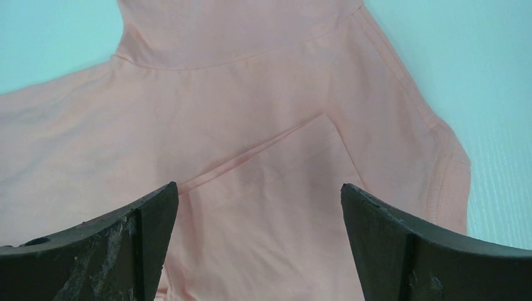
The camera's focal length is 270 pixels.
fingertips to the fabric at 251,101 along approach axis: 10.9cm
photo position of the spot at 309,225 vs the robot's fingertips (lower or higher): Lower
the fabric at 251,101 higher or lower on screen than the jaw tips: Higher
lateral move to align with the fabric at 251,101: Left: 0.9cm
